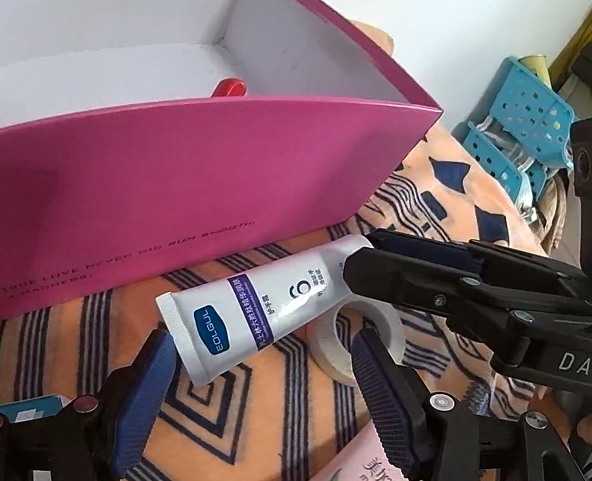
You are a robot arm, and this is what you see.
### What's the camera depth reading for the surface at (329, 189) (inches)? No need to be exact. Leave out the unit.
7

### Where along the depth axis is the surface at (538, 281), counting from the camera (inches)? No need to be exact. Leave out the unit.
5

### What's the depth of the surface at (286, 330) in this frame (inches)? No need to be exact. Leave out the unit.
5

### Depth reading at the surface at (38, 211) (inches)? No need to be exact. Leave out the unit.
3

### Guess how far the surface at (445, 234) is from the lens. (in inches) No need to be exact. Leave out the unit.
11

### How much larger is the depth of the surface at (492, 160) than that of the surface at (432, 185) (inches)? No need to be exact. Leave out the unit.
17

